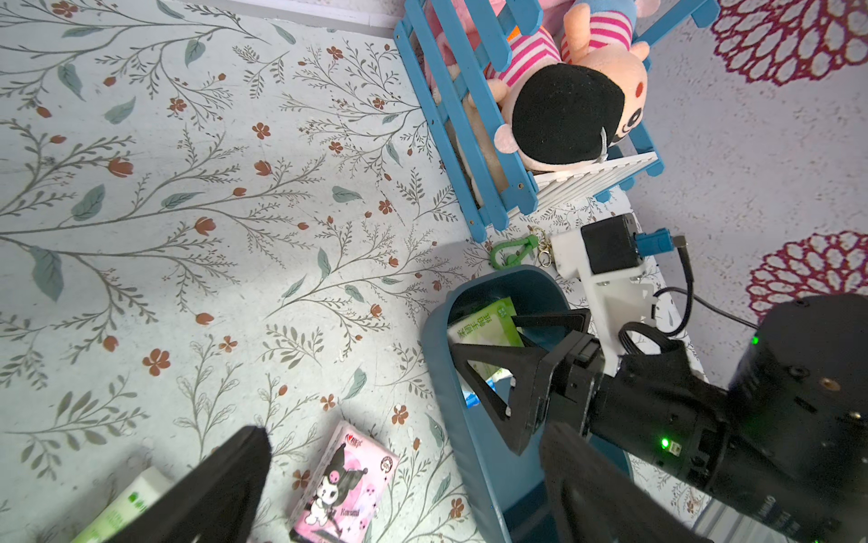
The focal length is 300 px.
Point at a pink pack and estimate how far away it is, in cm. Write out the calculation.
Position in the image: (332, 513)
Endpoints: (312, 477), (375, 510)
Apparent size = sqrt((375 - 312)**2 + (510 - 477)**2) = 71 px
Physical size ~ 5.4 cm
Depth = focal length * physical size / apparent size = 300 * 5.4 / 71 = 22.8 cm
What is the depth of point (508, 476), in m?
0.314
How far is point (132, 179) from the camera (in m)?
0.252
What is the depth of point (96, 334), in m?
0.216
